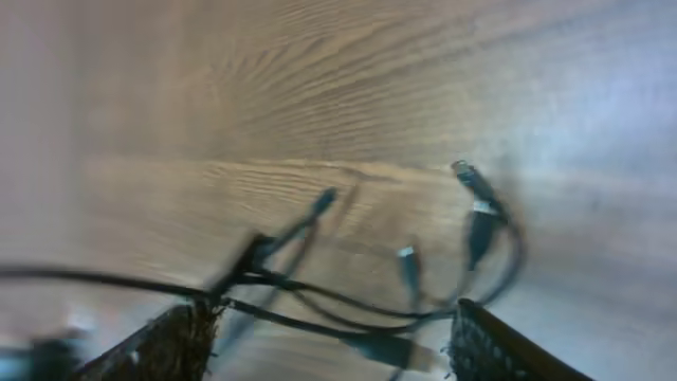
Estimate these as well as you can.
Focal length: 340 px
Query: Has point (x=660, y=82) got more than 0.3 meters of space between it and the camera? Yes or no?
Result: no
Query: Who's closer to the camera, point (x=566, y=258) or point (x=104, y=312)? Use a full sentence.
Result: When point (x=566, y=258) and point (x=104, y=312) are compared by distance to the camera, the closer is point (x=566, y=258).
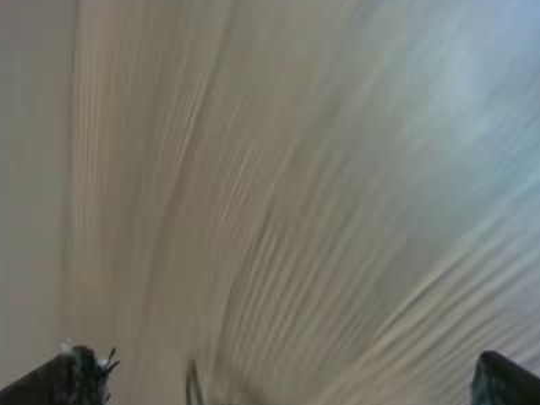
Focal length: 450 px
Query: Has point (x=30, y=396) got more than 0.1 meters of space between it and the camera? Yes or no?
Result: no
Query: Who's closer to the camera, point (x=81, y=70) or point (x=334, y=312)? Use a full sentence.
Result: When point (x=81, y=70) and point (x=334, y=312) are compared by distance to the camera, the closer is point (x=334, y=312).
